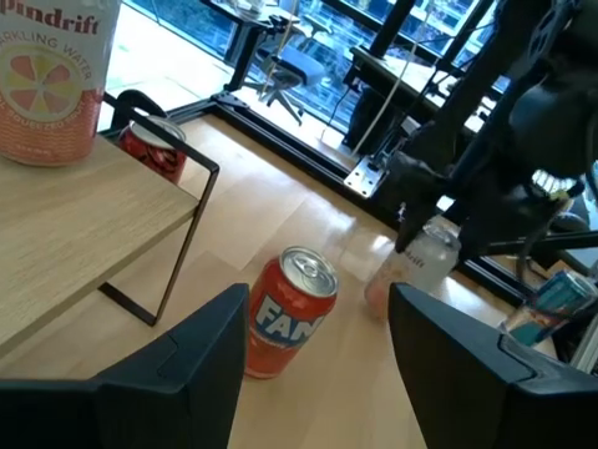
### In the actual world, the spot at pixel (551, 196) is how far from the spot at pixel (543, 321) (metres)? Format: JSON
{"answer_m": 0.264}

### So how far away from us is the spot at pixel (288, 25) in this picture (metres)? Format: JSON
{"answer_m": 2.334}

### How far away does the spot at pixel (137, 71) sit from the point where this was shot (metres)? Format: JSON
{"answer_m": 2.727}

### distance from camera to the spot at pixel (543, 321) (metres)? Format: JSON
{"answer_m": 0.565}

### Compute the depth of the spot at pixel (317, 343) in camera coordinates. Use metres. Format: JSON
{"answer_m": 0.437}

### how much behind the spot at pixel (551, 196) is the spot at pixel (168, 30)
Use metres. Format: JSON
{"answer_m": 3.084}

